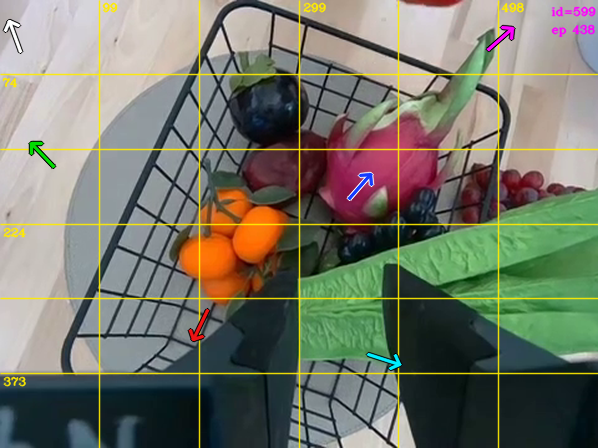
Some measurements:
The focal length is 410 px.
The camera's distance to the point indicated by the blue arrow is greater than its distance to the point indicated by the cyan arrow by 0.21 m.
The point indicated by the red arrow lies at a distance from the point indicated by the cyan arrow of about 0.29 m.
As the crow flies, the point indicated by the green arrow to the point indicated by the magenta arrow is 0.53 m.
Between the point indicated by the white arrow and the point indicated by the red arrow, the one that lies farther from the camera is the point indicated by the white arrow.
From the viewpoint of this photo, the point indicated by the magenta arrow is 0.46 m away.
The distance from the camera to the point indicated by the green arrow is 0.38 m.
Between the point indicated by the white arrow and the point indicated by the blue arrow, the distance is 0.40 m.
